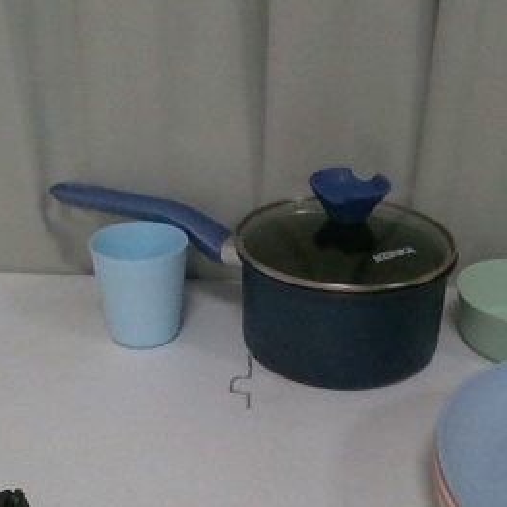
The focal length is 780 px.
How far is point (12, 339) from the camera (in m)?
0.64
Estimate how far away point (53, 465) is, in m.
0.50
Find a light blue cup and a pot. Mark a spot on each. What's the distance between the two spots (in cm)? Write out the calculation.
Light blue cup: pixel (148, 314), depth ≈ 60.7 cm
Pot: pixel (349, 246), depth ≈ 57.4 cm
Gap across the image ≈ 16.2 cm
Depth gap = 60.7 − 57.4 = 3.3 cm
Distance = √(gap across the image² + depth gap²) = √(16.2² + 3.3²) = 16.5 cm
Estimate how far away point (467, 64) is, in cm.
58.5
